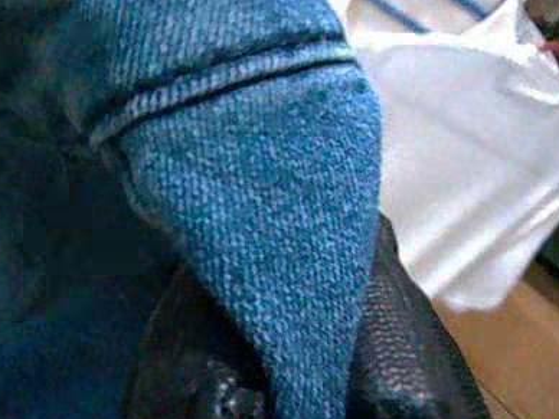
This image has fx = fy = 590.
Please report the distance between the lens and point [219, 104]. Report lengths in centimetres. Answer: Approximately 6.3 cm.
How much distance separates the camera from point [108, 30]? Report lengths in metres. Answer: I'd estimate 0.068 m.
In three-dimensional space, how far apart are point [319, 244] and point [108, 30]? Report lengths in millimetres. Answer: Close to 36 mm.
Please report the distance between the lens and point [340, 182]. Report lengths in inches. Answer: I'd say 2.6 in.
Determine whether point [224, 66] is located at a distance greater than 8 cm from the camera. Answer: No.
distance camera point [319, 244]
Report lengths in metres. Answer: Its depth is about 0.062 m.
